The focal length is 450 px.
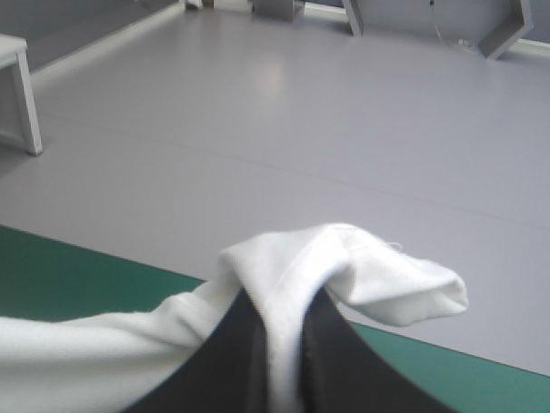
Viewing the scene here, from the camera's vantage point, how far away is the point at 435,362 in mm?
639

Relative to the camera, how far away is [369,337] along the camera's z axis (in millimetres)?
651

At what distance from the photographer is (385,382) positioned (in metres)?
0.07

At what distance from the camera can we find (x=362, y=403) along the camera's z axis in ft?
0.21

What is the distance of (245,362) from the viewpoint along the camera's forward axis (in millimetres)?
77
